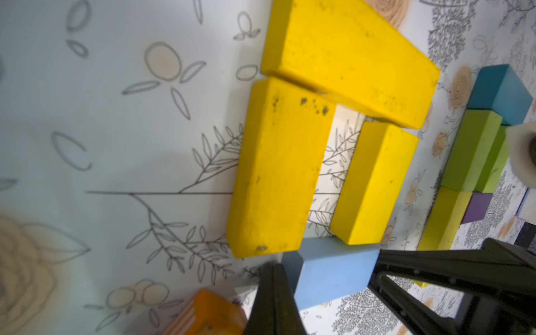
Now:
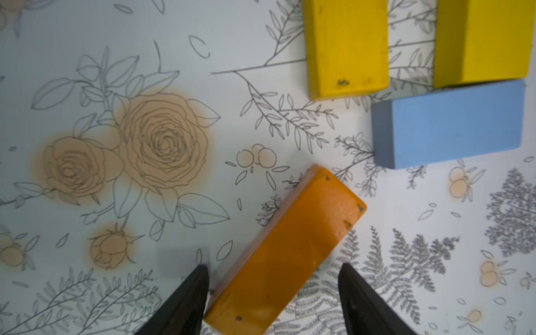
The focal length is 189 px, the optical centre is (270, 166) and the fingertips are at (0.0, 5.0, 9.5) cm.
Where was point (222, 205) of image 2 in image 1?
out of view
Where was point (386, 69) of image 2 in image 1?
[301, 236]
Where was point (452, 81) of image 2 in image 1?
[343, 238]
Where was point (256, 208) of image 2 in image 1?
out of view
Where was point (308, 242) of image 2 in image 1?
out of view
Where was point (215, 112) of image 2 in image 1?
[81, 242]
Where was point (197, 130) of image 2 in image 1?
[36, 268]
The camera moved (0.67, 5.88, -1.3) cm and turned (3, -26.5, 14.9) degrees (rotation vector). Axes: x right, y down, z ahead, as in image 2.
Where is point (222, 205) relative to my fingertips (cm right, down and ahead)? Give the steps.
In image 1: out of view, so can't triangulate
Depth ≈ 9.4 cm
Right of the camera = (x − centre x) × depth ÷ focal length = (222 − 270) × 9.4 ÷ 189 = -2.4 cm
Down from the camera = (y − centre y) × depth ÷ focal length = (205 − 166) × 9.4 ÷ 189 = 1.9 cm
Offset = (right, down, depth) − fingertips = (-2.4, 1.9, 9.4) − (0.0, 5.0, 9.5) = (-2.4, -3.1, -0.1) cm
Between the fingers? no
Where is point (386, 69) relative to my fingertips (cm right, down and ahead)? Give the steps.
In image 1: (301, 236)
Lens distortion: small
With the camera's turn undone = (301, 236) rotated by (-3, 26.5, -14.9) degrees = (433, 240)
Parallax in y = 240 − 69 = 171 px
Pixels from centre = 240 − 166 = 74 px
Depth = (focal length × move down − pixels from centre × move ahead) ÷ parallax = (189 × 5.88 − 74 × (-1.3)) ÷ 171 = (1111.32 − (-96.2)) ÷ 171 = 1207.52 ÷ 171 = 7.1 cm
Right of the camera ≈ 4.3 cm
Down from the camera ≈ -3.4 cm
Offset = (right, down, depth) − fingertips = (4.3, -3.4, 7.1) − (0.0, 5.0, 9.5) = (4.3, -8.4, -2.4) cm
Between the fingers? no
